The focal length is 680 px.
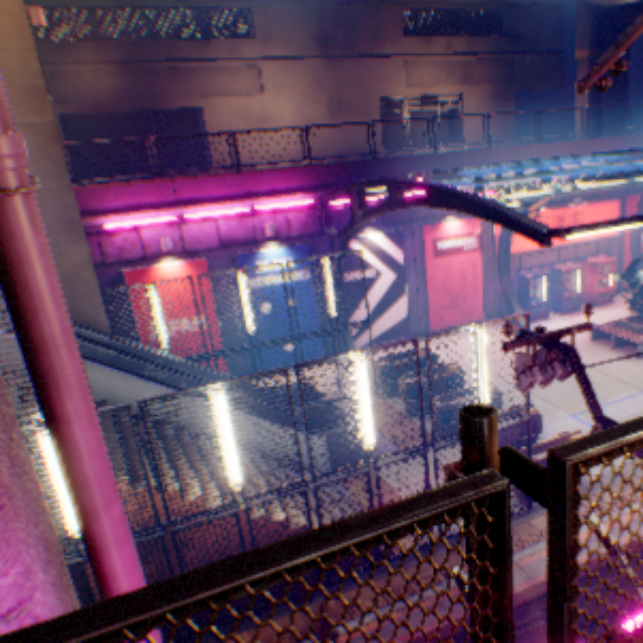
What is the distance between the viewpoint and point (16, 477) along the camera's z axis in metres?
3.20

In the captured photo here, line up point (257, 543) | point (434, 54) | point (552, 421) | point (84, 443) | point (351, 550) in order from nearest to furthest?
point (351, 550) < point (84, 443) < point (257, 543) < point (552, 421) < point (434, 54)

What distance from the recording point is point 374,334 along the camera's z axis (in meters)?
27.1

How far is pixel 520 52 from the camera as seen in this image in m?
49.4

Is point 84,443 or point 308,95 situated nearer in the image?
point 84,443

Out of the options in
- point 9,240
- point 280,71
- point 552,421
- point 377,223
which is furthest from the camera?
point 280,71

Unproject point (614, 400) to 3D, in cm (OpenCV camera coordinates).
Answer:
(924, 248, 2012)

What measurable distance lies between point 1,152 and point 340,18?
45842 mm

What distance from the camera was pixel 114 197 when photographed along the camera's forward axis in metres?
23.3

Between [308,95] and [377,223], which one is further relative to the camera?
[308,95]

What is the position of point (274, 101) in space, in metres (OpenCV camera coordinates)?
(-2.34, -13.13, 44.87)

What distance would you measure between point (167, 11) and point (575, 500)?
45938 mm

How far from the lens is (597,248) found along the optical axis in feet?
98.2

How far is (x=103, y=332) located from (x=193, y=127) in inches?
1130

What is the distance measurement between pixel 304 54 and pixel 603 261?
80.2 feet

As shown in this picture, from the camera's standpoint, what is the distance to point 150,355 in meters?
19.8

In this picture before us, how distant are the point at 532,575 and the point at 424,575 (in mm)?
2255

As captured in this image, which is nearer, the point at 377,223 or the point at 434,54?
the point at 377,223

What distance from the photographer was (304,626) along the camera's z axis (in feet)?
41.8

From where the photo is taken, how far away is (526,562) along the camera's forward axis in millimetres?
13392

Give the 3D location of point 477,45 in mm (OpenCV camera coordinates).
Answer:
(11098, -18781, 48270)

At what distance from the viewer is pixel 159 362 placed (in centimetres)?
1835

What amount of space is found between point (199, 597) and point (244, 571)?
0.08m
